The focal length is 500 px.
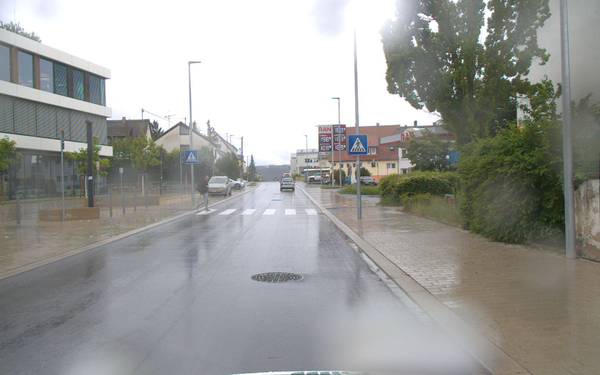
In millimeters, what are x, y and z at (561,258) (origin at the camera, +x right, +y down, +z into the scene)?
(4410, 1222, 8685)

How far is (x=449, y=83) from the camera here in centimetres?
2099

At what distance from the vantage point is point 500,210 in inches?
444

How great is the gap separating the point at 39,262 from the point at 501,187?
32.4ft

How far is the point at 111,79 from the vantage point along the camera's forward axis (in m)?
57.8

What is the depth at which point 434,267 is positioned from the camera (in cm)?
862

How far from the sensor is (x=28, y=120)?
151 ft

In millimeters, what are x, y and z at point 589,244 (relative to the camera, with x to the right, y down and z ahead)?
(4922, 986, 8715)

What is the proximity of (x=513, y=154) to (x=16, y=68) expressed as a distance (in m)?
46.0

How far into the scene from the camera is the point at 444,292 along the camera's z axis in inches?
268

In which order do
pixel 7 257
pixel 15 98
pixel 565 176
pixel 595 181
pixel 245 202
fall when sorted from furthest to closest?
1. pixel 15 98
2. pixel 245 202
3. pixel 7 257
4. pixel 565 176
5. pixel 595 181

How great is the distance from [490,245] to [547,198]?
147 centimetres

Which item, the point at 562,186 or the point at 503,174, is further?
the point at 503,174

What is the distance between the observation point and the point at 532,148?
421 inches

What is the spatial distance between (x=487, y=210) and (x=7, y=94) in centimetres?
4332

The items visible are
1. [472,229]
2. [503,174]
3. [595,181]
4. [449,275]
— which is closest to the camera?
[449,275]

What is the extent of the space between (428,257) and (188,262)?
21.8m

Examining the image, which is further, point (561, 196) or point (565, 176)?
point (561, 196)

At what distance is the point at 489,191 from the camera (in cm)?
1183

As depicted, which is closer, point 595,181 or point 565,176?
point 595,181

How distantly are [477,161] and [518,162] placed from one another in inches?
103

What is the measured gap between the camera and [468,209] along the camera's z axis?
13931 mm

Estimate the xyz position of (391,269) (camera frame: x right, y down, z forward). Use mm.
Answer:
(1478, 1371, 8579)
